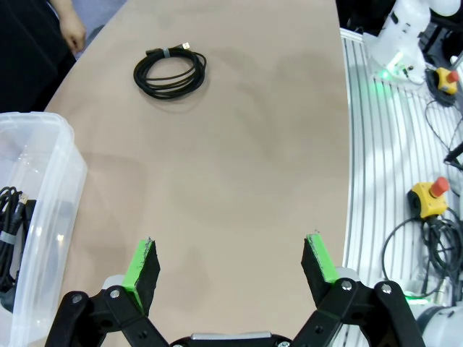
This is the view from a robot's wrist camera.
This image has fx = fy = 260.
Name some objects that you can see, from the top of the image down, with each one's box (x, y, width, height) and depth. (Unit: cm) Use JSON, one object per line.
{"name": "coiled black cable", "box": [133, 43, 74, 57], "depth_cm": 45.0}
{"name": "clear plastic bin", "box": [0, 113, 87, 234], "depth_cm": 38.6}
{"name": "coiled black cable", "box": [381, 208, 82, 96], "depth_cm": 49.1}

